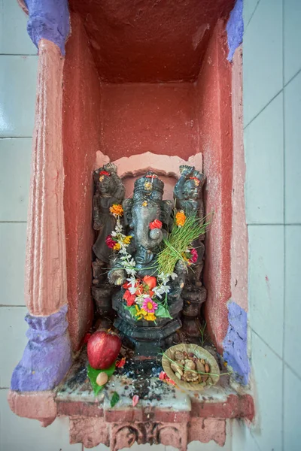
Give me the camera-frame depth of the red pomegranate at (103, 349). I'd say 0.522 m.
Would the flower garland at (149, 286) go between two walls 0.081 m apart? no
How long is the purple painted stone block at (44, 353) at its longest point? Maybe 0.186 m.
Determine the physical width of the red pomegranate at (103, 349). Roughly 0.068 m.
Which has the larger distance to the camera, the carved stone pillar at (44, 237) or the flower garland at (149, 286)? Looks like the flower garland.
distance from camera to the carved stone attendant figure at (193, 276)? It's about 0.679 m away.
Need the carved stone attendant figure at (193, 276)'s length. It measures roughly 0.451 m.
